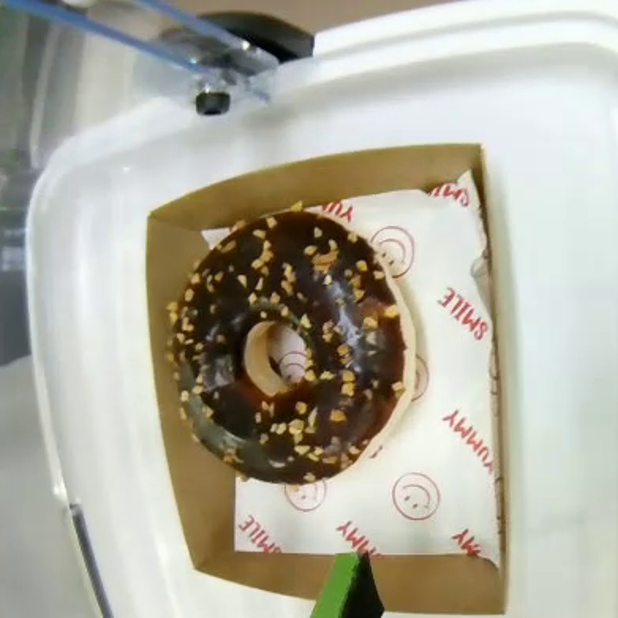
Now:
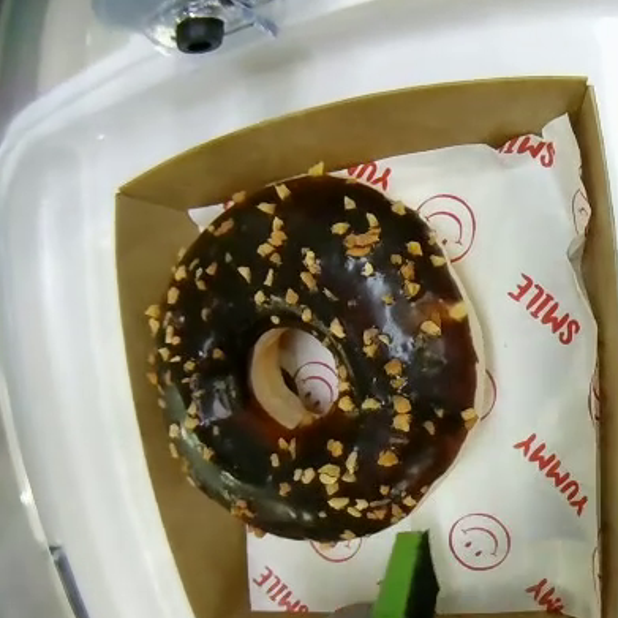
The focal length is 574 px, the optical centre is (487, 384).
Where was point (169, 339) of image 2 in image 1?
[185, 326]
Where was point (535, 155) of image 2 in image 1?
[456, 198]
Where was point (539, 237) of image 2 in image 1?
[458, 258]
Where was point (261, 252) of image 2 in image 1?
[254, 265]
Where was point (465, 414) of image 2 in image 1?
[395, 386]
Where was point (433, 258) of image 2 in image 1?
[376, 273]
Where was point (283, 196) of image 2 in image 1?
[272, 226]
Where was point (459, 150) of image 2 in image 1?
[401, 194]
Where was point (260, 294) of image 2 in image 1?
[252, 296]
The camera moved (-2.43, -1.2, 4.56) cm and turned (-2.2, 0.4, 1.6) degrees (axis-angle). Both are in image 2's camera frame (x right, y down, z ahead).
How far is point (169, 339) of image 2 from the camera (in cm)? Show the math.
Same point in image 1: (185, 326)
Lens distortion: too large to triangulate
Estimated depth ≈ 13.1 cm
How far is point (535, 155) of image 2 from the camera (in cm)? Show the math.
Same point in image 1: (456, 198)
Lens distortion: too large to triangulate
Estimated depth ≈ 13.0 cm
